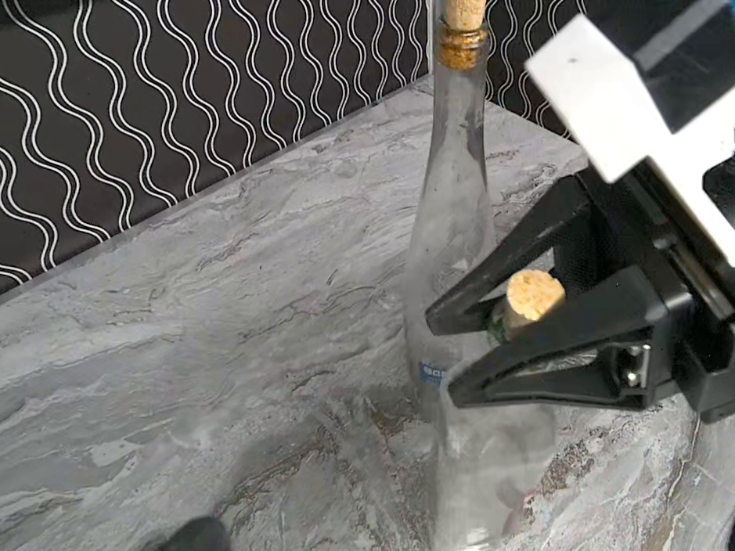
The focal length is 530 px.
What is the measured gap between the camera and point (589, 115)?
4.51 inches

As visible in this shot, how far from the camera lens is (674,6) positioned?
0.345 feet

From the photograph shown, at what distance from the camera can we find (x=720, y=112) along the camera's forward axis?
0.393 ft

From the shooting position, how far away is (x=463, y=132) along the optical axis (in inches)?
11.51

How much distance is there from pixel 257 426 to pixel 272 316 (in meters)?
0.115

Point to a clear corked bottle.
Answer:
[481, 459]

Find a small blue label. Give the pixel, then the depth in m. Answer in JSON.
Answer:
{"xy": [430, 372], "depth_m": 0.412}

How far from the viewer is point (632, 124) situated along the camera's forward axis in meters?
0.116

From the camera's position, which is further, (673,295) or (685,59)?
(673,295)

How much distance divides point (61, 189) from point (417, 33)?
551mm

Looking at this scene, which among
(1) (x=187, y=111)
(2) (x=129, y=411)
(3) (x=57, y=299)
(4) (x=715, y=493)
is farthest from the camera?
(1) (x=187, y=111)

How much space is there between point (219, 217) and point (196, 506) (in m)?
0.327

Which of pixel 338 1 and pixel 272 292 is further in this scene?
pixel 338 1

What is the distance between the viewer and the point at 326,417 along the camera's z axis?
0.490 m

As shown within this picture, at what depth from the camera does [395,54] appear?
866 millimetres

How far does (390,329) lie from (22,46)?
422 millimetres

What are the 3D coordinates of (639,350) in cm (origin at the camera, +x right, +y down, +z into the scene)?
(9.4, 2.4, 16.7)

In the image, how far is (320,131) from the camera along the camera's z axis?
31.77 inches

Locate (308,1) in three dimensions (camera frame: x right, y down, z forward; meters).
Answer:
(-0.071, -0.344, 0.724)
